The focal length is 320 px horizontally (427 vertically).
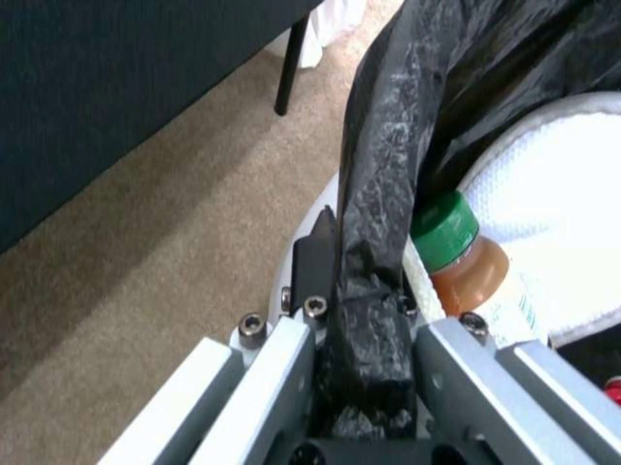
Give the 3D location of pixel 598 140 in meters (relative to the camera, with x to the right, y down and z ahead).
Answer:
(0.155, -0.037, 0.169)

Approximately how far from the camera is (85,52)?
0.197m

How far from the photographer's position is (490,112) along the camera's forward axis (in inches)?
6.81

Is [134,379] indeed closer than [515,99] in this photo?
No

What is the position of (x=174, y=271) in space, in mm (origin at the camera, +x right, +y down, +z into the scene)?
(-186, 42, 434)

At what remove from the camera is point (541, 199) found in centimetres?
18.6

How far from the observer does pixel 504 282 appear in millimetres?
166

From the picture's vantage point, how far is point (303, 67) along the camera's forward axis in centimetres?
62.6

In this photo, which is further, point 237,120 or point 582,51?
point 237,120

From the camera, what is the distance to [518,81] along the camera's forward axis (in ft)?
0.540

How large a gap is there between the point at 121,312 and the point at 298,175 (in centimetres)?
31.2

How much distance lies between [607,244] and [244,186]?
0.444 meters

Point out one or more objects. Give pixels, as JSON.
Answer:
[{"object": "green-capped clear bottle", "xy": [478, 278]}]

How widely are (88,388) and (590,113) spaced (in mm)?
477

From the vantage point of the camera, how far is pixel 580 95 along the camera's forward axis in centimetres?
17.2

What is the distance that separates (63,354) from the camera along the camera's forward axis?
0.359m

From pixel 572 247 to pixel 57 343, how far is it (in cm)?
48.8
